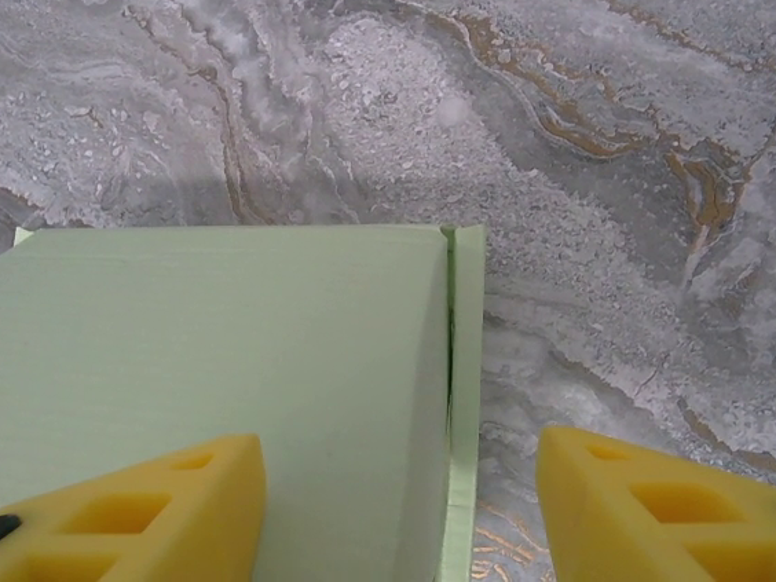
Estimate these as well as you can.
Query: Distance the end effector must still advance to draw level with the smooth pale-green paper box at pixel (x=114, y=348)? Round it.
Result: 4 centimeters
Query: How far do the fingertips need to slide left or right to match up with the smooth pale-green paper box at pixel (x=114, y=348)? Round it.
Result: left 7 centimeters
